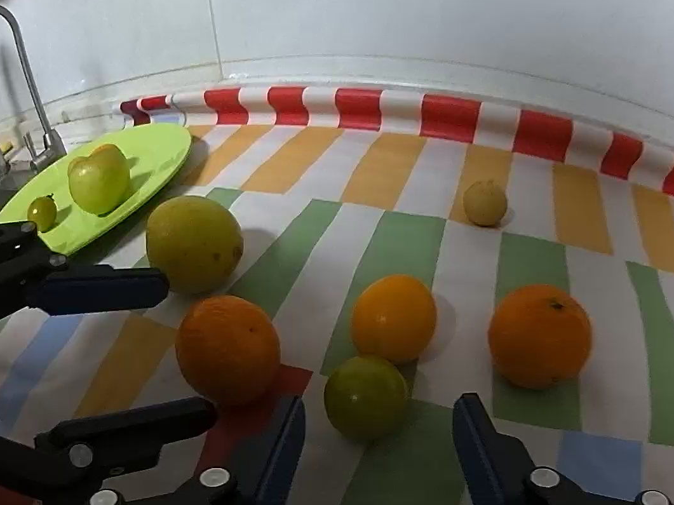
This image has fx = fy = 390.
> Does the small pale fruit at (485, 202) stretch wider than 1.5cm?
yes
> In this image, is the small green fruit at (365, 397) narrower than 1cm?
no
